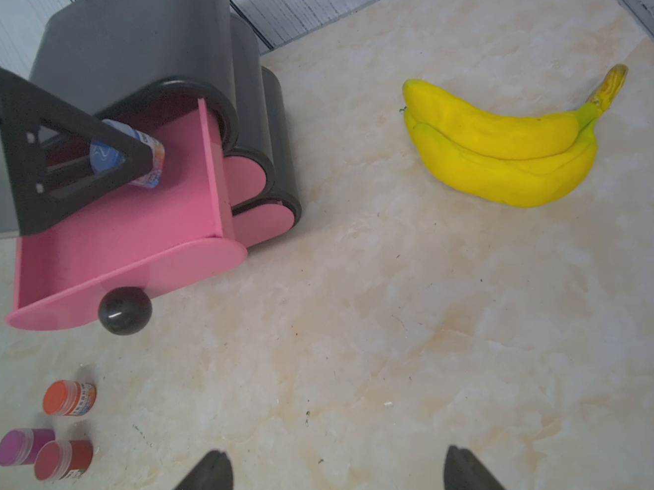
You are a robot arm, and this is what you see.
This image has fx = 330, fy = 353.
Could you check which is nearer to the camera, the black chest at (148, 27) or the orange-red can at (67, 399)?
1: the black chest 2: the orange-red can
1
is point (69, 340) nearer to camera compared to the table at (435, 336)
1: Yes 2: No
2
For this image, determine the depth of point (147, 158).
1: 211 mm 2: 149 mm 3: 104 mm
1
From the camera, how far is point (601, 281)?
1: 391 mm 2: 242 mm
2
